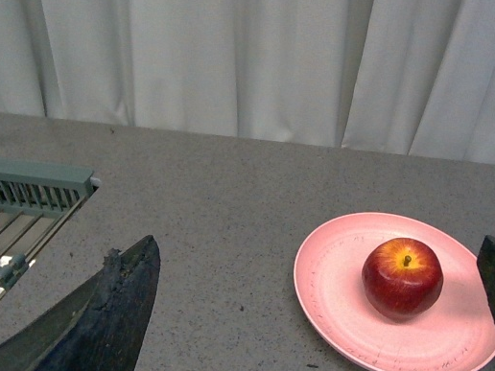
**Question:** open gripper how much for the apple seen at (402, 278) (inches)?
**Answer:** 3.2

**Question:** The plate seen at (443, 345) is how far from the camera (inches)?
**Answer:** 15.3

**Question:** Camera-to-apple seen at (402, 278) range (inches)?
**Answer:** 14.7

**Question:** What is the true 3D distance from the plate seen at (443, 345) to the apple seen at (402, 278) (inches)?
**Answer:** 3.5

